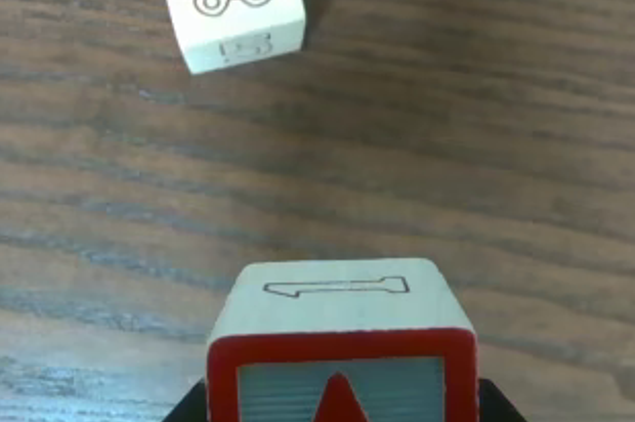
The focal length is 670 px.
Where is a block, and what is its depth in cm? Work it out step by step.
Location: (343, 341)
Edge pixels: (209, 402), (476, 402)
Span in pixels = 476 - 209 = 267 px
Real span ~ 3.0 cm
Depth = focal length * real span / span in pixels = 670 * 3.0 / 267 = 7.5 cm
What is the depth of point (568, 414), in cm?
18.5
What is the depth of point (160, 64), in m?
0.180
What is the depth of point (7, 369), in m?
0.169
